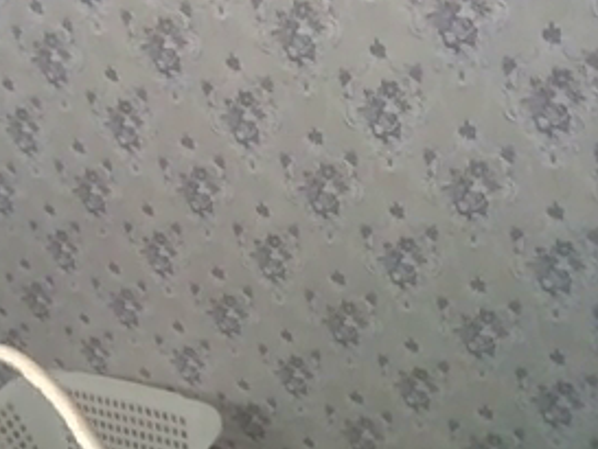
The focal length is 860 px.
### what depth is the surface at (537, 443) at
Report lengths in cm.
75.7cm

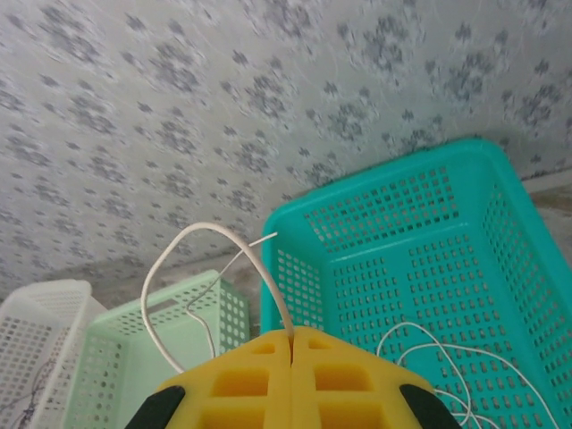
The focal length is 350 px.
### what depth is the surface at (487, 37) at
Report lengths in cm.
28.2cm

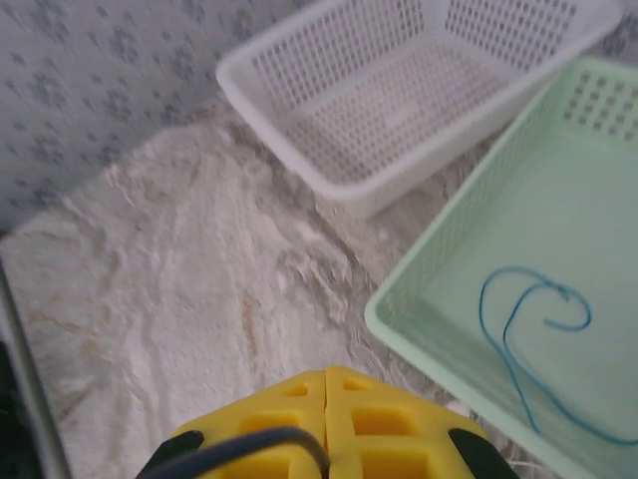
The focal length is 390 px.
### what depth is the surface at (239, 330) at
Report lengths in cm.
38.5cm

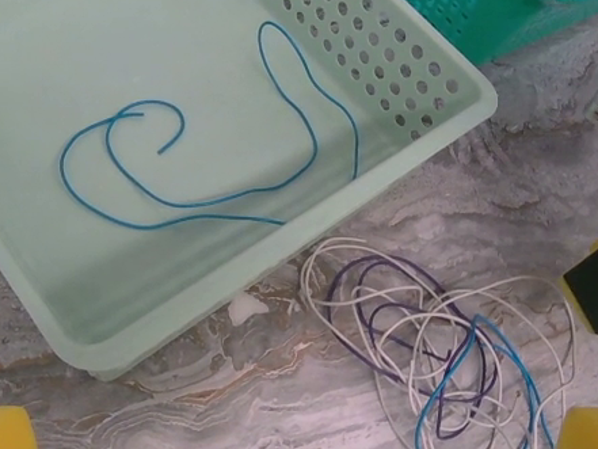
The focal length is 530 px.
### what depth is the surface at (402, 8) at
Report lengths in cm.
31.0cm

